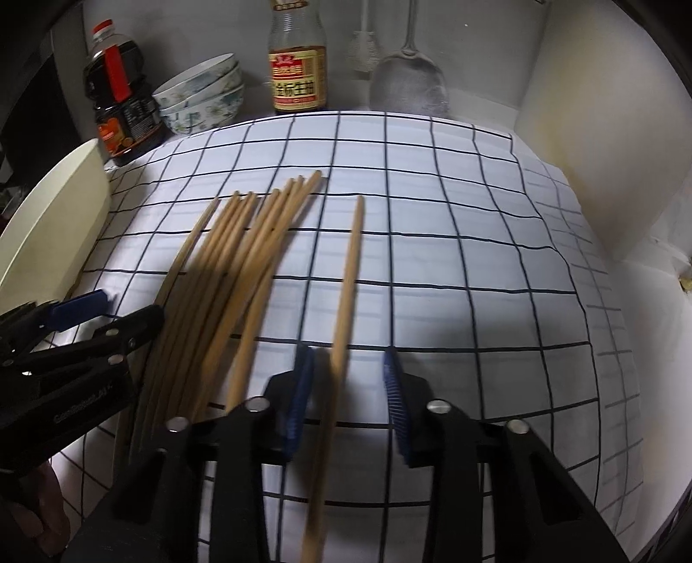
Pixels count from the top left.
From this vantage point, how far off is the spot at (438,119)? Reply in plain English.
=> I'd say 22.2 cm.
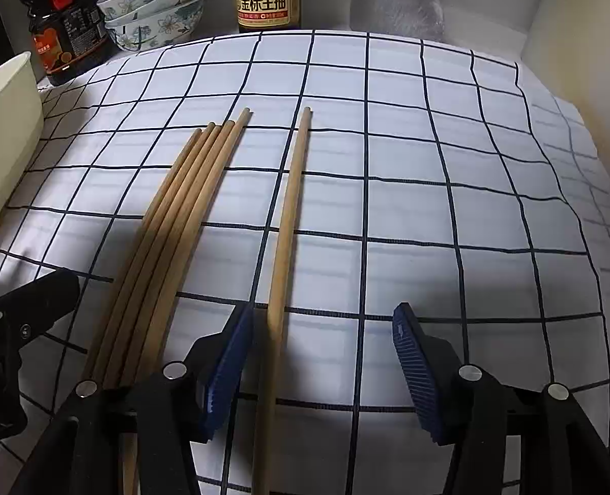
From this vantage point, how far off is the spot at (536,148)? Reply in plain English.
=> I'd say 18.4 cm.
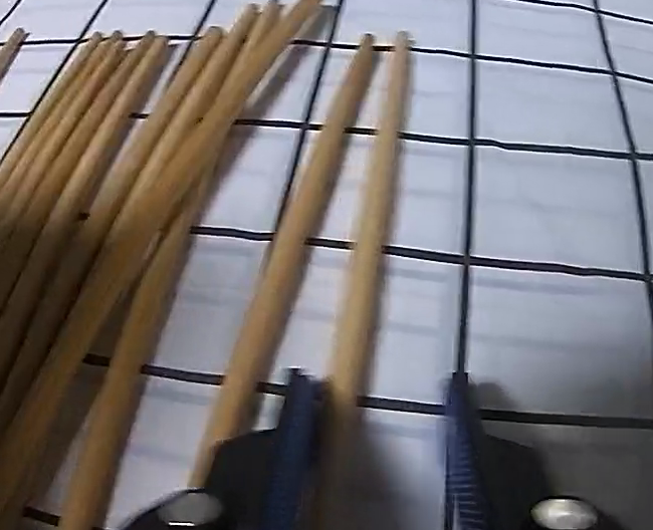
From this vantage point, how far off is the spot at (597,115)? Reply in plain English.
=> I'd say 17.0 cm.
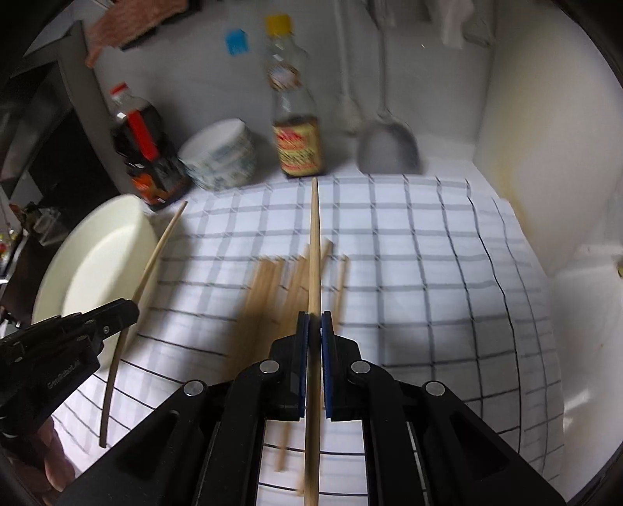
From this vantage point, how far off is the spot at (224,88)? Reply in plain English.
=> I'd say 30.3 cm.
